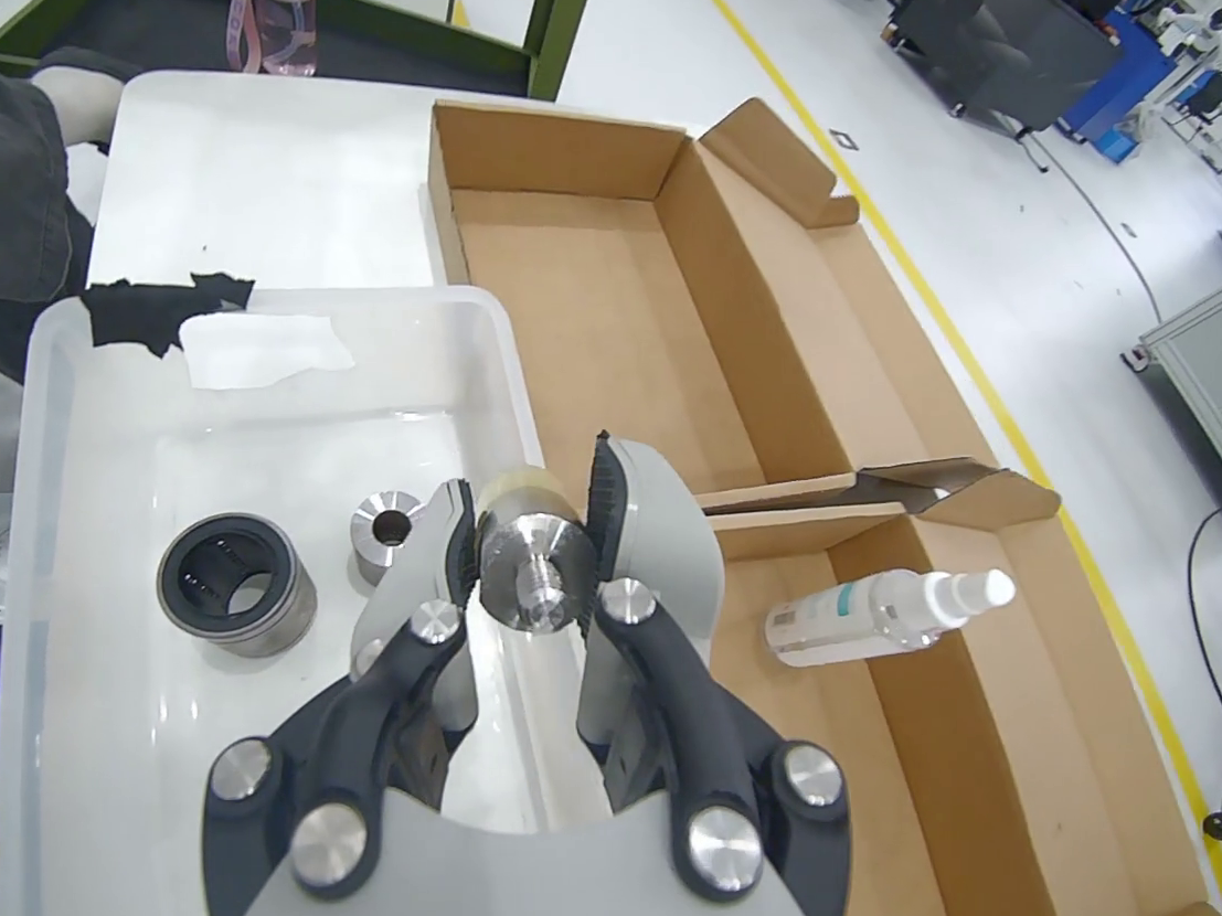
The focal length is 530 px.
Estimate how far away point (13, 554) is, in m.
0.171
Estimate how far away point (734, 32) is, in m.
2.159
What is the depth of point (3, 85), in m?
0.373
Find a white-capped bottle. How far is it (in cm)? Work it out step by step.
Location: (894, 611)
Endpoints: (883, 572), (896, 653)
Size in pixels = sqrt((896 - 883)^2 + (653 - 572)^2) = 82 px
Physical size: about 4.0 cm
Distance from the camera = focal length * physical size / size in pixels = 530 * 4.0 / 82 = 25.9 cm
